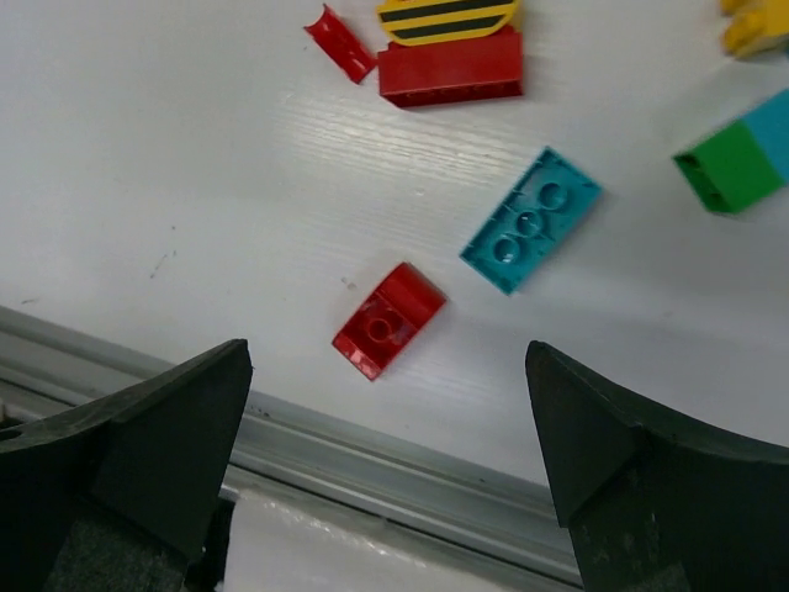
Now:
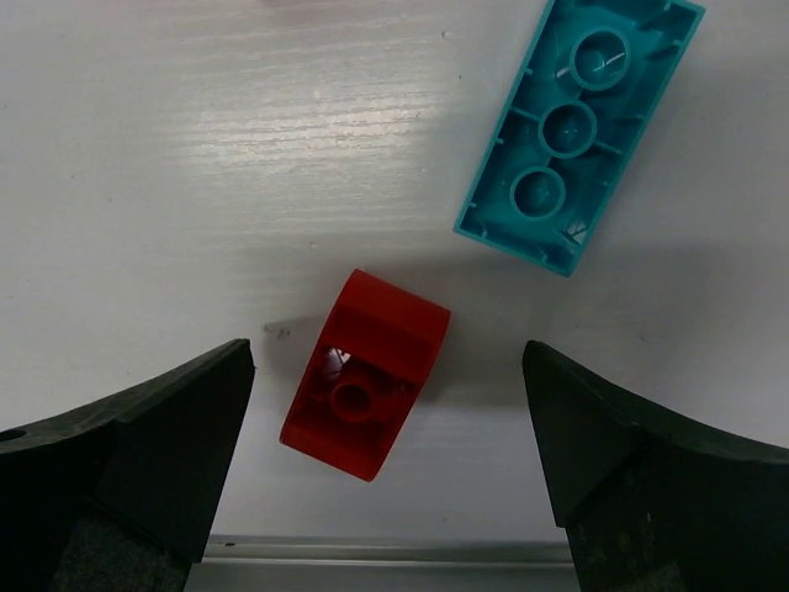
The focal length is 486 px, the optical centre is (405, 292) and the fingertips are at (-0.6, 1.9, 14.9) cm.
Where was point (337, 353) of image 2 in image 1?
[379, 302]
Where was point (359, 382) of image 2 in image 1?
[385, 321]
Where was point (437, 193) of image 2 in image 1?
[458, 233]
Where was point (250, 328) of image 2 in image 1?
[333, 277]
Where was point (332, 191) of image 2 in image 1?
[402, 216]
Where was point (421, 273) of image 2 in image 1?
[438, 273]
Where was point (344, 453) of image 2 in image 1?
[365, 360]
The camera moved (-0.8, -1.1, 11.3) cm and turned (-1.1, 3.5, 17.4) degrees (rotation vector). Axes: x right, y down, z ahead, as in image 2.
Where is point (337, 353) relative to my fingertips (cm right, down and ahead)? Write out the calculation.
In image 1: (379, 302)
Lens distortion: small
With the camera's turn undone = (379, 302) rotated by (1.1, -3.5, -17.4) degrees = (352, 305)
Parallax in y = 305 − 353 = -48 px
Pixels from centre = 305 − 292 = 13 px
Depth = (focal length × move down − pixels from centre × move ahead) / parallax = (486 × (-1.1) − 13 × 11.3) / (-48) = (-534.6 − 146.9) / (-48) = -681.5 / (-48) = 14.2 cm
Right of the camera = (x − centre x) × depth / focal length = (337 − 405) × 14.2 / 486 = -2.0 cm
Down from the camera = (y − centre y) × depth / focal length = (353 − 292) × 14.2 / 486 = 1.8 cm
Offset = (right, down, depth) − fingertips = (-2.0, 1.8, 14.2) − (-0.6, 1.9, 14.9) = (-1.4, -0.1, -0.7) cm
Between the fingers? yes
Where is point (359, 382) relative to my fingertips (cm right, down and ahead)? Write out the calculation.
In image 1: (385, 321)
Lens distortion: small
With the camera's turn undone = (385, 321) rotated by (1.1, -3.5, -17.4) degrees = (364, 321)
Parallax in y = 321 − 382 = -61 px
Pixels from centre = 321 − 292 = 29 px
Depth = (focal length × move down − pixels from centre × move ahead) / parallax = (486 × (-1.1) − 29 × 11.3) / (-61) = (-534.6 − 327.7) / (-61) = -862.3 / (-61) = 14.1 cm
Right of the camera = (x − centre x) × depth / focal length = (359 − 405) × 14.1 / 486 = -1.3 cm
Down from the camera = (y − centre y) × depth / focal length = (382 − 292) × 14.1 / 486 = 2.6 cm
Offset = (right, down, depth) − fingertips = (-1.3, 2.6, 14.1) − (-0.6, 1.9, 14.9) = (-0.7, 0.7, -0.8) cm
Between the fingers? yes
